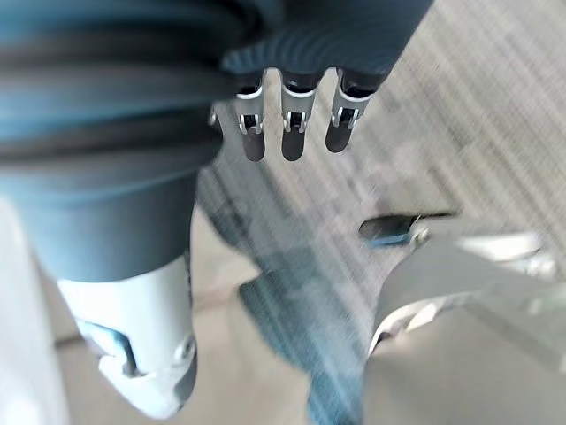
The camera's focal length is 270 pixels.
In this photo, of the surface at (525, 397) and the surface at (363, 306), the more distant one is the surface at (363, 306).
How much farther the surface at (438, 88) is than the surface at (516, 293) from the camera: 39.5 centimetres.
The camera is separated from the surface at (131, 271) by 6.1 centimetres.
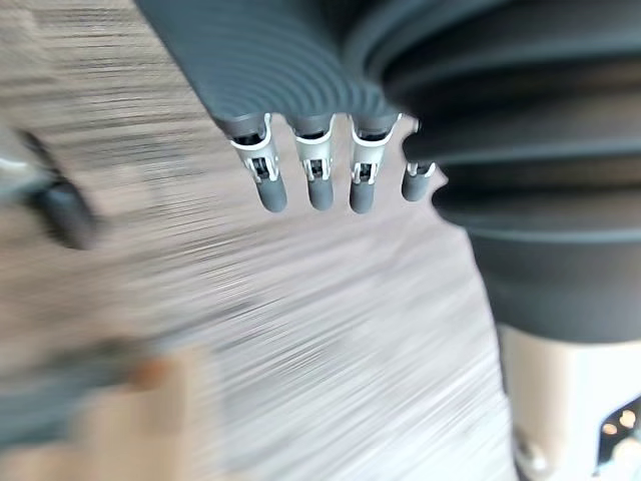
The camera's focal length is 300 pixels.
In this photo, of the surface at (323, 112) and the surface at (555, 299), the more distant one is the surface at (323, 112).
The camera is separated from the surface at (620, 321) by 5.8 centimetres.
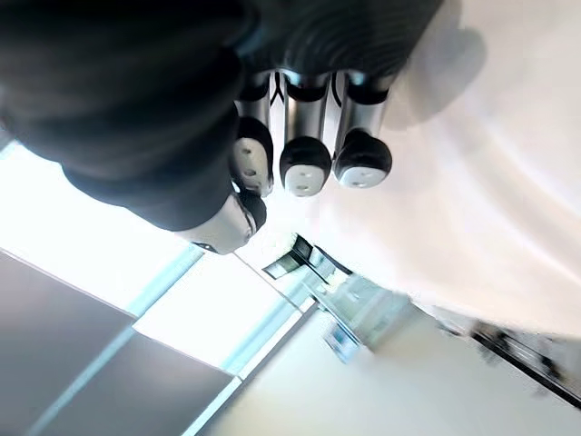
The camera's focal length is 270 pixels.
In this photo, of the surface at (305, 21) and the surface at (450, 44), the more distant one is the surface at (450, 44).
The camera is separated from the surface at (395, 103) by 14.0 centimetres.
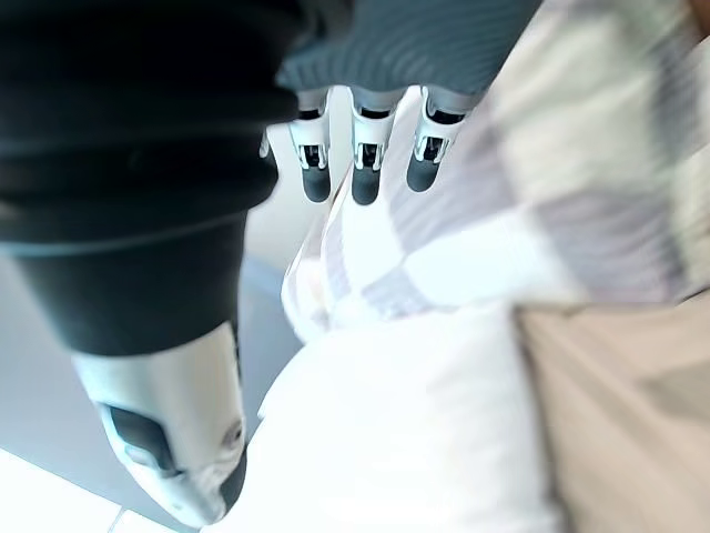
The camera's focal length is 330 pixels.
In this photo, of the surface at (364, 146) and the surface at (263, 101), the more distant one is the surface at (364, 146).
The camera is separated from the surface at (702, 147) by 21.8 centimetres.
